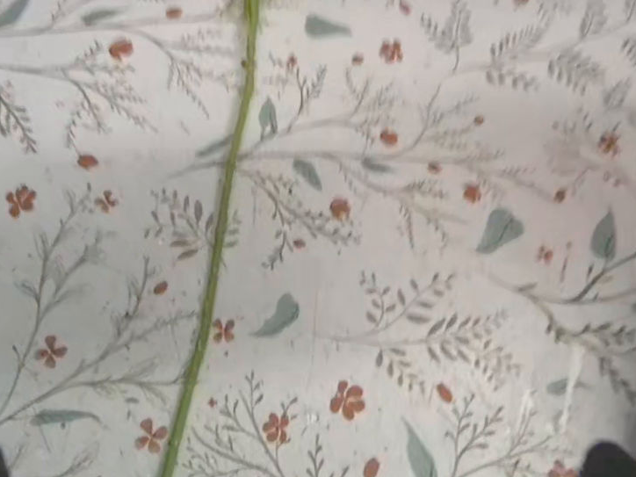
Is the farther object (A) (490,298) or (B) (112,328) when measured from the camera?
(A) (490,298)

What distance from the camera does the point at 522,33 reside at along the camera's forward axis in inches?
15.27

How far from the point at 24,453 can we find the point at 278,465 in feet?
0.376

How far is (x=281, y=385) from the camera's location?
11.79 inches

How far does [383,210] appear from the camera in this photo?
13.19 inches

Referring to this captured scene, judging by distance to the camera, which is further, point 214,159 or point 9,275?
point 214,159

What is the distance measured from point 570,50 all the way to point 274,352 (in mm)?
267

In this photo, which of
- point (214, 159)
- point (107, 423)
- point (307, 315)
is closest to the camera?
point (107, 423)

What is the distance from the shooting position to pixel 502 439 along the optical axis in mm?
303

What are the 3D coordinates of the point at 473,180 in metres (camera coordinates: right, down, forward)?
(0.090, -0.033, 0.347)

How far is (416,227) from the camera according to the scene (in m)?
0.333

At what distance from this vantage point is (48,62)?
0.344 m

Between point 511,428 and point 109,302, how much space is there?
0.674 feet

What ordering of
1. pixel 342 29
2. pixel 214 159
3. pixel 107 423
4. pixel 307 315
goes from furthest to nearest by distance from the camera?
pixel 342 29, pixel 214 159, pixel 307 315, pixel 107 423

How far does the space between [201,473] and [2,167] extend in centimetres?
18.6

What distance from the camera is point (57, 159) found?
324 millimetres

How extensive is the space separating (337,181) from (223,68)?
9.8 cm

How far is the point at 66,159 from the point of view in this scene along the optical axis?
325mm

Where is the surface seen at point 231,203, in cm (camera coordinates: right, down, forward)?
(-4.8, -2.0, 32.7)

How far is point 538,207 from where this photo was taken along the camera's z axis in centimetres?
34.6

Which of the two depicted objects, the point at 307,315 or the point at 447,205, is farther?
the point at 447,205

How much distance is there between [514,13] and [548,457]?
0.256 m

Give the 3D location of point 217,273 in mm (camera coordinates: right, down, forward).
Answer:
(-53, 15, 311)
